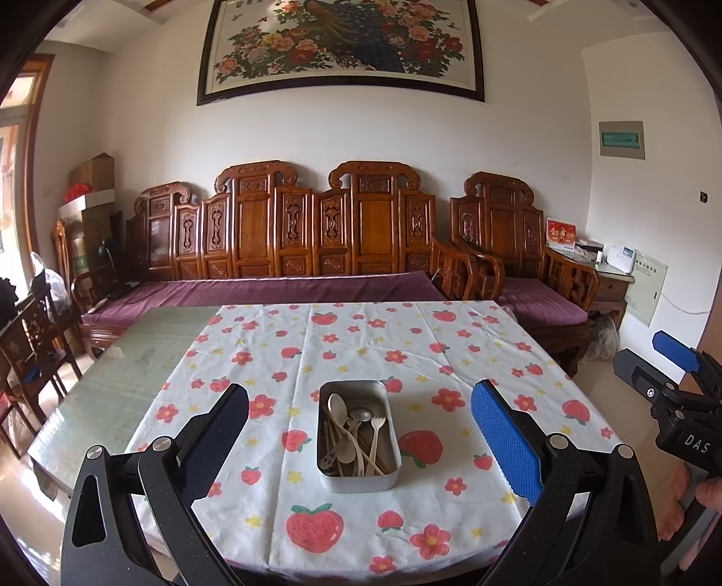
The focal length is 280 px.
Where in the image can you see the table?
(113, 387)

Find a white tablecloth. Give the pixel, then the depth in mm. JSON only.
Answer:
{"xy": [361, 347], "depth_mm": 711}

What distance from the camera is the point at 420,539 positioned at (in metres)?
0.272

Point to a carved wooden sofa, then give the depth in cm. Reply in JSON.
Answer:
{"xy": [315, 235], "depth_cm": 150.5}

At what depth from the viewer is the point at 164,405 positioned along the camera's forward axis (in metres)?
0.468

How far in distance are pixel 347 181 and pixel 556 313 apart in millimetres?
1305

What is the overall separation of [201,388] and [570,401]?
2.787ft

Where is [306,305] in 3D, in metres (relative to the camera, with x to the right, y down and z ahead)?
(-0.181, -0.003, 0.924)

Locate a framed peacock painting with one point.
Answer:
[342, 45]

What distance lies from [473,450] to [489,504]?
0.115m

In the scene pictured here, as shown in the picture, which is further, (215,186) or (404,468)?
(215,186)

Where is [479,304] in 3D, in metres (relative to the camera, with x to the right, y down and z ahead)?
(0.433, -0.007, 0.951)

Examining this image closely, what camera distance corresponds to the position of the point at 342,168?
1.420m

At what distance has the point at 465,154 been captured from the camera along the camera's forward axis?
1.429 metres

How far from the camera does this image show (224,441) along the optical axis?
86mm

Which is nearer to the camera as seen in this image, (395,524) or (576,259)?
(395,524)

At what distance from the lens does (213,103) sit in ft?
3.955

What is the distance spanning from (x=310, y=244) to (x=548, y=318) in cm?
129.3

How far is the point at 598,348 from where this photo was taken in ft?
4.414

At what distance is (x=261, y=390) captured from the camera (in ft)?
1.806

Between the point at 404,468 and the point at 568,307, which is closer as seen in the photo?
the point at 404,468

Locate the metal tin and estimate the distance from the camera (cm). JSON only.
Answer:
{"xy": [358, 435], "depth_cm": 44.8}
